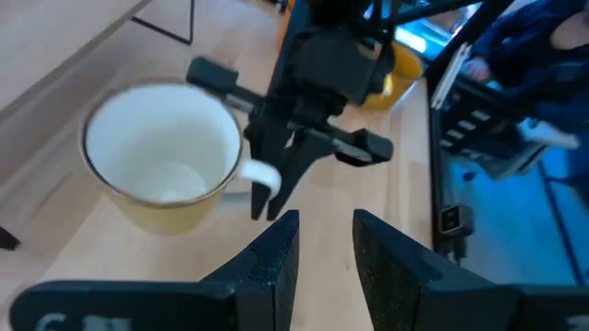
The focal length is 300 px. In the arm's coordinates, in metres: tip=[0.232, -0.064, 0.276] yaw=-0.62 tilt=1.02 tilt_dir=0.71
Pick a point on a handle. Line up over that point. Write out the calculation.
Handle: at (256, 171)
Spot straight below the gripper: (213, 326)
Error right in the picture ≈ -0.009 m, after correcting for the viewing angle (in raw pixels, the point is right of the landing spot)
Error up in the picture ≈ 0.078 m
Picture right, in the arm's axes = (cos(yaw), sin(yaw)) = (cos(-0.62), sin(-0.62)) = (0.814, -0.581)
Picture up, in the arm's axes = (-sin(yaw), cos(yaw)) = (0.581, 0.814)
Move = error right · picture right + error up · picture up = -0.009 · (0.814, -0.581) + 0.078 · (0.581, 0.814) = (0.038, 0.069) m
New position = tip + move = (0.232, -0.064) + (0.038, 0.069) = (0.270, 0.005) m
Distance to move = √(0.038² + 0.069²) = 0.079 m
Lined up before the move (within 0.02 m)? 0.079 ≥ 0.02, so no
